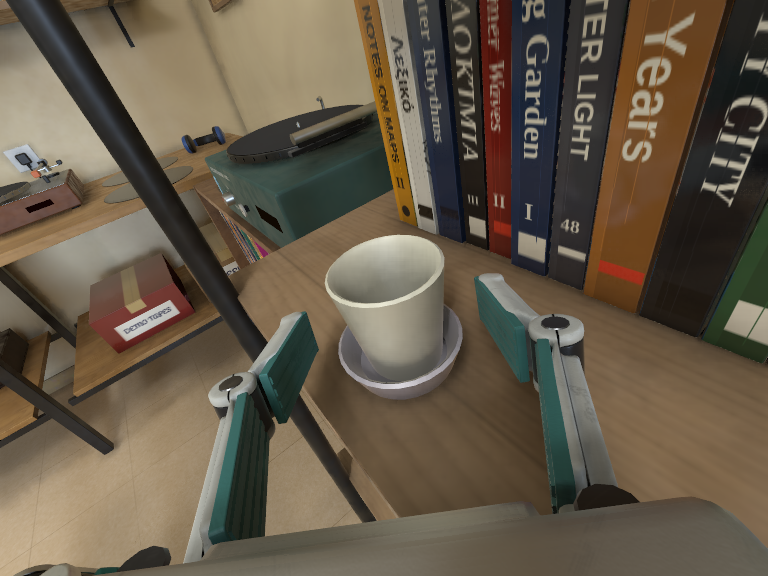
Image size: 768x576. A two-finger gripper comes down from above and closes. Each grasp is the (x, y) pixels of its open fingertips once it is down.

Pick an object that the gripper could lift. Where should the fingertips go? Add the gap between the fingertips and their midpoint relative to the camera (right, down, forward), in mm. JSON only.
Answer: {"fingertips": [[322, 334], [469, 295]], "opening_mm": 81, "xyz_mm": [7, 15, 186]}

